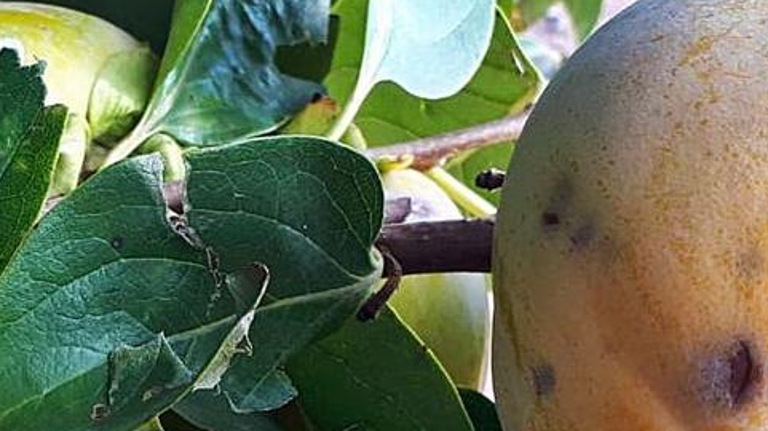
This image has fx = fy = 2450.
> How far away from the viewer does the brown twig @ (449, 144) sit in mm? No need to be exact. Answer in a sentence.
Relative to the camera, the brown twig @ (449, 144) sits at a depth of 457 mm.
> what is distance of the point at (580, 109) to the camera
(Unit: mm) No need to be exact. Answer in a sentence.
The camera is separated from the point at (580, 109) by 338 mm.
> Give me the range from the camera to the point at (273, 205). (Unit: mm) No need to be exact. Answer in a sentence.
Relative to the camera, the point at (273, 205) sits at a depth of 372 mm.
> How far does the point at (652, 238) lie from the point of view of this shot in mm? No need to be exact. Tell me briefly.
The camera depth at the point at (652, 238) is 325 mm.
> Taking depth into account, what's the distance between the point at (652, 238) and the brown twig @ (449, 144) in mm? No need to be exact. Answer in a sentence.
Measured point to point, the point at (652, 238) and the brown twig @ (449, 144) are 136 mm apart.
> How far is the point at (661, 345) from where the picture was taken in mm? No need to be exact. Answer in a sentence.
The estimated depth of the point at (661, 345) from the camera is 326 mm.
